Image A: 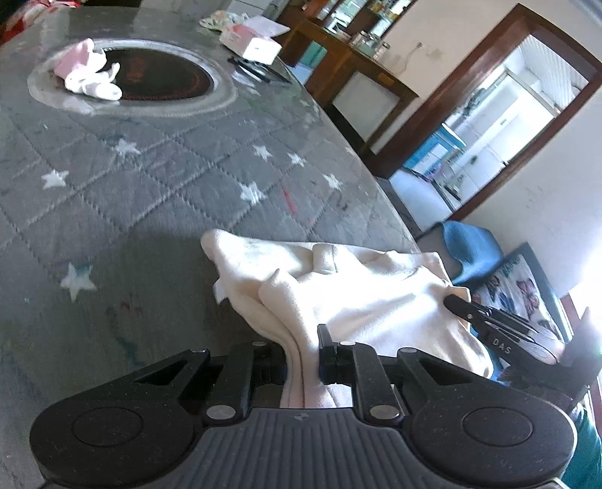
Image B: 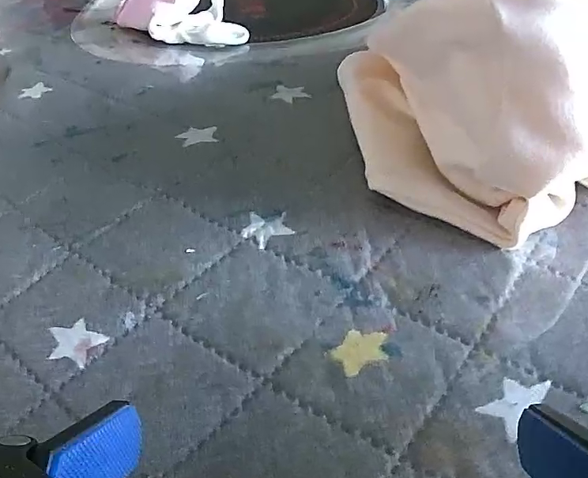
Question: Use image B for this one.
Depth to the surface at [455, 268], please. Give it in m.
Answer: 0.24m

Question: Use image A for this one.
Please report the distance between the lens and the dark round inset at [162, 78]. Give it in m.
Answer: 0.28m

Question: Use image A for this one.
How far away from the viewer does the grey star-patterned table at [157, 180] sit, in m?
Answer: 0.19m

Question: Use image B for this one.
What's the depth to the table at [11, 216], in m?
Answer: 0.27m

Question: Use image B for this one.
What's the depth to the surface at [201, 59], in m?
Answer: 0.40m

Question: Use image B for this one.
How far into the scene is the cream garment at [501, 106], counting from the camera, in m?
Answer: 0.20m

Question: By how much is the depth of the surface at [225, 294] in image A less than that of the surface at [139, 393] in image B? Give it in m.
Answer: 0.04m

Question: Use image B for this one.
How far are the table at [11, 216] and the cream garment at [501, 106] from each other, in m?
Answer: 0.23m

